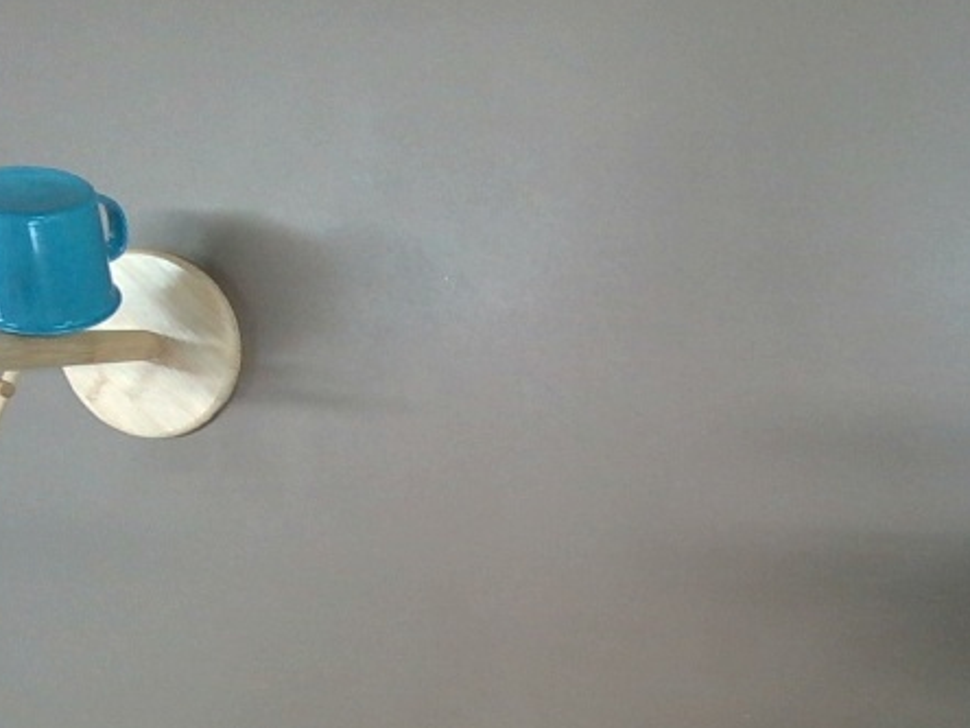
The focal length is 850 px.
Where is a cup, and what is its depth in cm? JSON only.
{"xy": [40, 243], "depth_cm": 43.8}
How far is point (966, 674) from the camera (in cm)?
59.4
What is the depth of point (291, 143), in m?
0.57
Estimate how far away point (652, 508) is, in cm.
59.2
